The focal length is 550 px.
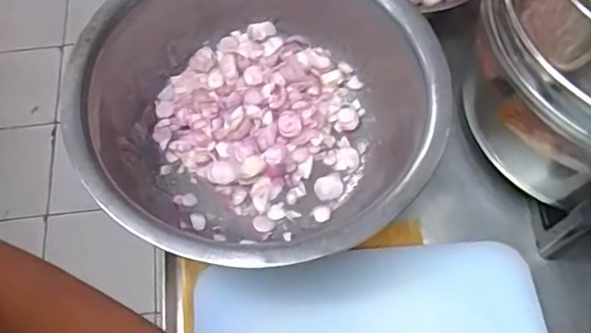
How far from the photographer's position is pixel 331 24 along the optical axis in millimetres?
684

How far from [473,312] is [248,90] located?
13.66 inches

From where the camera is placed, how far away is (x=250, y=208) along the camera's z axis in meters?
0.625

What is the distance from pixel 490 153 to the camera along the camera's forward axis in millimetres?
673

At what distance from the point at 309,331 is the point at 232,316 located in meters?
0.084

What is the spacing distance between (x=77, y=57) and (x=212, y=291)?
283 mm

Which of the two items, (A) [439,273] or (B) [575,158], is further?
(A) [439,273]

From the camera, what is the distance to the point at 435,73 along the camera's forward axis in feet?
1.843

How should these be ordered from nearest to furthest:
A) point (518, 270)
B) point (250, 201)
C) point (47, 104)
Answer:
point (518, 270) < point (250, 201) < point (47, 104)

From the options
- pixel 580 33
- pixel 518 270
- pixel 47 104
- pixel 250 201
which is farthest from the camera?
pixel 47 104

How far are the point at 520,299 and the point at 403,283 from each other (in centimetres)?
11.2

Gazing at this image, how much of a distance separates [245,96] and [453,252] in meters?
0.291

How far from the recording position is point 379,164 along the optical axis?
0.634m

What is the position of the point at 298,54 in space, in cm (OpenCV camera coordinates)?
(0.3, -13.9, 68.4)

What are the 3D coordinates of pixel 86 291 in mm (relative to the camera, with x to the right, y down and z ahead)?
(-151, 90, 391)

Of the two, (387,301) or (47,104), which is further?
(47,104)

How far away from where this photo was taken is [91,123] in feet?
1.656

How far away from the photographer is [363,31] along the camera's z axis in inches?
26.67

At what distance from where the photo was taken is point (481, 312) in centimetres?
56.1

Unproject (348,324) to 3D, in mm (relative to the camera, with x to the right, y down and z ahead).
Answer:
(56, 167, 587)

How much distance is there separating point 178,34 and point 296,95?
167mm

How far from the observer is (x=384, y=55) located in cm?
67.9

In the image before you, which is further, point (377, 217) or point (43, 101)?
point (43, 101)
